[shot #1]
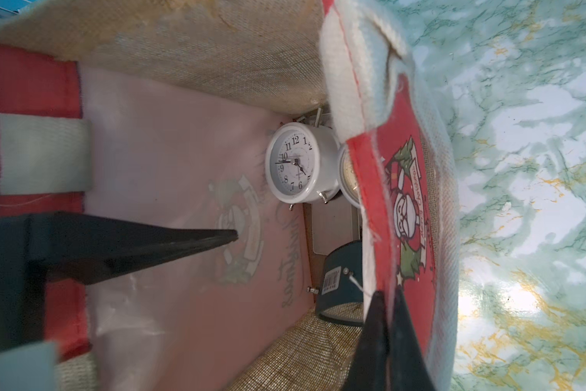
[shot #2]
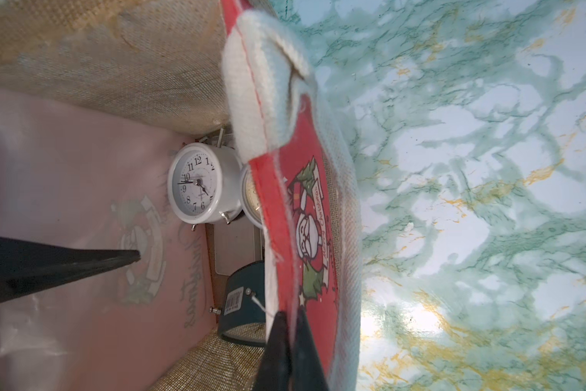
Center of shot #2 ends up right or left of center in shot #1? right
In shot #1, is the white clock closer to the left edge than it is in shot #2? no
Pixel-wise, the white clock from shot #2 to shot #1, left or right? right
